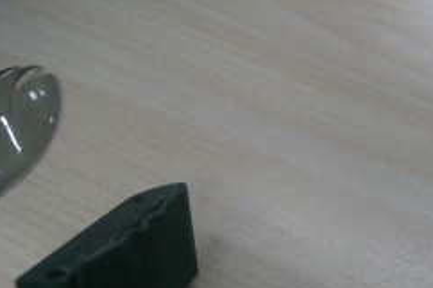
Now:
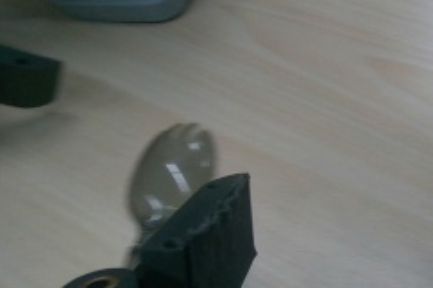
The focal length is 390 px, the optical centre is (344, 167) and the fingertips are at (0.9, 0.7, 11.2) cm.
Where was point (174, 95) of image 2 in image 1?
[13, 32]
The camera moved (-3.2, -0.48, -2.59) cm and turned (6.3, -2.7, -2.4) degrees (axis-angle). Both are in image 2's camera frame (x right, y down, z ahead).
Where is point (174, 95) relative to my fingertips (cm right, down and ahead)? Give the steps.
Same point in image 1: (13, 32)
Lens distortion: small
With the camera's turn undone = (13, 32) rotated by (-6.3, 2.7, 2.4) degrees = (58, 70)
Shift in x = 58 - 174 = -116 px
Pixels from centre = 58 - 344 = -286 px
Depth = (focal length × move right - pixels from centre × move ahead) / shift = (390 × (-3.2) - (-286) × (-2.59)) / (-116) = (-1248 - 740.74) / (-116) = -1988.74 / (-116) = 17.1 cm
Right of the camera = (x - centre x) × depth / focal length = (174 - 344) × 17.1 / 390 = -7.5 cm
Down from the camera = (y - centre y) × depth / focal length = (95 - 167) × 17.1 / 390 = -3.2 cm
From the fingertips = (right, down, depth) - fingertips = (-7.5, -3.2, 17.1) - (0.9, 0.7, 11.2) = (-8.4, -3.9, 5.9) cm
If I closed now, would that point be between the fingertips? no
